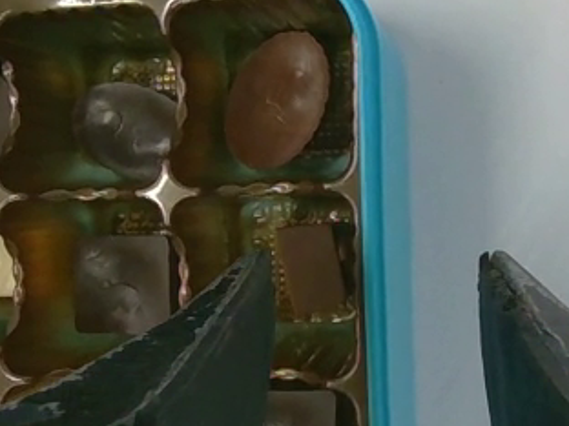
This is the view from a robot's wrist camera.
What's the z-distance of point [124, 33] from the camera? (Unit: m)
About 0.192 m from the camera.

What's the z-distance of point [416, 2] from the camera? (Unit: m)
About 0.214 m from the camera.

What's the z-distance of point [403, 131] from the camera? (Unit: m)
About 0.216 m from the camera.

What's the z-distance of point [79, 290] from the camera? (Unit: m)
About 0.211 m from the camera.

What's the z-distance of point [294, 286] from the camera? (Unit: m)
About 0.203 m from the camera.

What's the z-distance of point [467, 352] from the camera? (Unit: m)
About 0.215 m from the camera.

